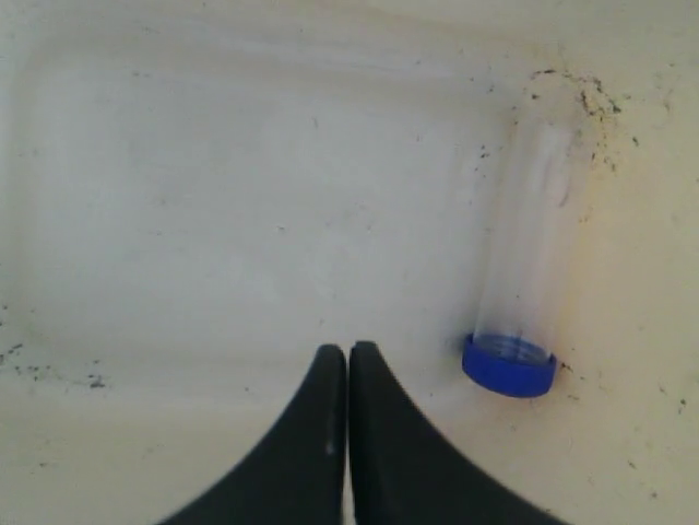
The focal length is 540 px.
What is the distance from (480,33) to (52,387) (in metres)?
0.196

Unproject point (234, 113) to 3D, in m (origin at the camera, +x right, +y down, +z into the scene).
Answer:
(-0.039, -0.043, 0.184)

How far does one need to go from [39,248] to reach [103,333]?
3.6cm

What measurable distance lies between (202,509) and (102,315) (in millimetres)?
143

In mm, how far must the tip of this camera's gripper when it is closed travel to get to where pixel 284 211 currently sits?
88

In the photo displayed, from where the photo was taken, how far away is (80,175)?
177mm

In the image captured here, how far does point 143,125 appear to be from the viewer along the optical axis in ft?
0.585

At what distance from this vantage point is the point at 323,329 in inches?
8.18

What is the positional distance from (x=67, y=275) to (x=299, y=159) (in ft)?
0.288

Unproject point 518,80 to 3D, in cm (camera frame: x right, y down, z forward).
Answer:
(6.3, -5.9, 20.1)

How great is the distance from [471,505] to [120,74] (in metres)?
0.163

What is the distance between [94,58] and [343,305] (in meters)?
0.119

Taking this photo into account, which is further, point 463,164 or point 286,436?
point 463,164

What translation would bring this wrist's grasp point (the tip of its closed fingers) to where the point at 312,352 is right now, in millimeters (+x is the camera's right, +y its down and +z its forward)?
(-13, 12, 89)

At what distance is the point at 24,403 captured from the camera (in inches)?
7.47

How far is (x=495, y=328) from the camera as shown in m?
0.222

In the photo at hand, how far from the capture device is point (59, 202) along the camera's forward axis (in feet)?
0.581

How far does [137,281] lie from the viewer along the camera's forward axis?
189 millimetres

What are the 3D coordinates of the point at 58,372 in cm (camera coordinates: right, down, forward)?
(-10.2, 4.7, 19.1)

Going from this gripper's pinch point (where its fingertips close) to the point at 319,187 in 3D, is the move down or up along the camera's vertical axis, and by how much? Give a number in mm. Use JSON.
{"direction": "up", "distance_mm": 51}

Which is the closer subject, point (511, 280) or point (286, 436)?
point (286, 436)

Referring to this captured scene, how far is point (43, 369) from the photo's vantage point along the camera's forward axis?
0.623 ft

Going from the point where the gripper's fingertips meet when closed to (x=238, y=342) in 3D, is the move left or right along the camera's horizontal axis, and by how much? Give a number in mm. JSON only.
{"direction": "left", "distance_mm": 40}

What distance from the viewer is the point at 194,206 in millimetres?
188

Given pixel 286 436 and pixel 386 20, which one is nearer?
pixel 286 436
